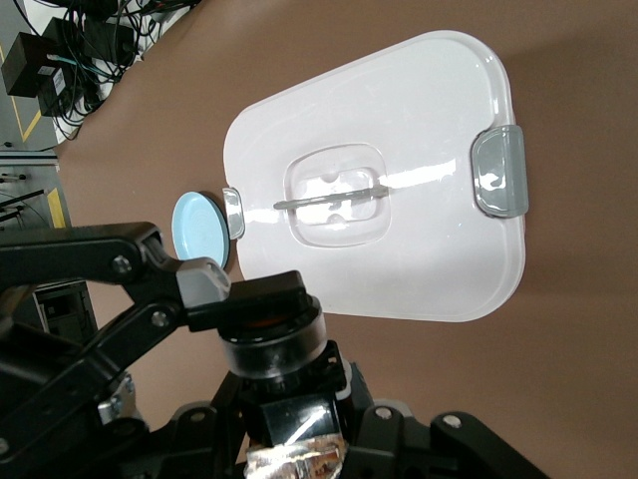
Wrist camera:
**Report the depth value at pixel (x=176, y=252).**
817 mm.

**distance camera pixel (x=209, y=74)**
698 mm.

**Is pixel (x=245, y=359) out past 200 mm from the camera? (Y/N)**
N.

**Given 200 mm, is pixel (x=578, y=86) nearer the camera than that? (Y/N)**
N.

